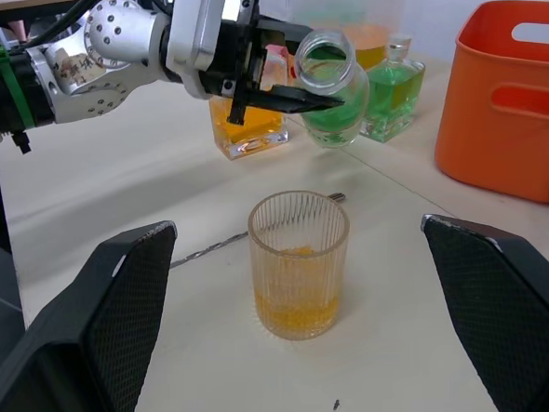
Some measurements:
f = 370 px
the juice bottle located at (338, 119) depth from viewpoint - 337 mm
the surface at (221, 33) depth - 261 mm
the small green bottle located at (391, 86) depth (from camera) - 466 mm
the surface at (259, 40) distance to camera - 290 mm
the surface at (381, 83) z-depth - 470 mm
